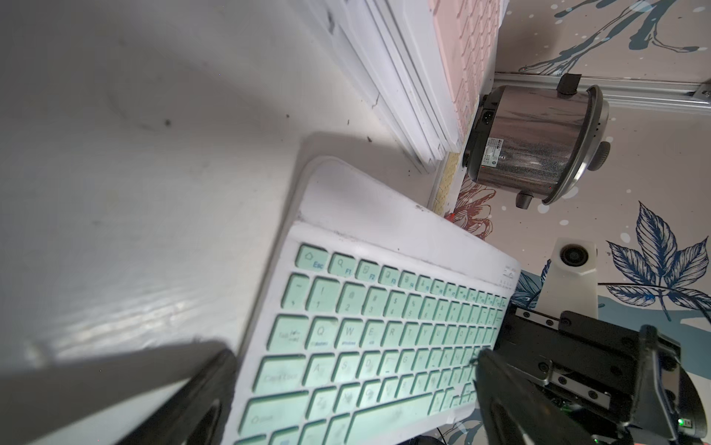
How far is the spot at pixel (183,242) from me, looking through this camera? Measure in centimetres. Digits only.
6.8
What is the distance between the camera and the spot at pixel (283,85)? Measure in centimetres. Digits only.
8.2
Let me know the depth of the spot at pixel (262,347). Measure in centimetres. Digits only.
9.5
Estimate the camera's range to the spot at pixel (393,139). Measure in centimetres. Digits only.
17.5
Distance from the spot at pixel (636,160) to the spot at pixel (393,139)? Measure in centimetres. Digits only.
70.5
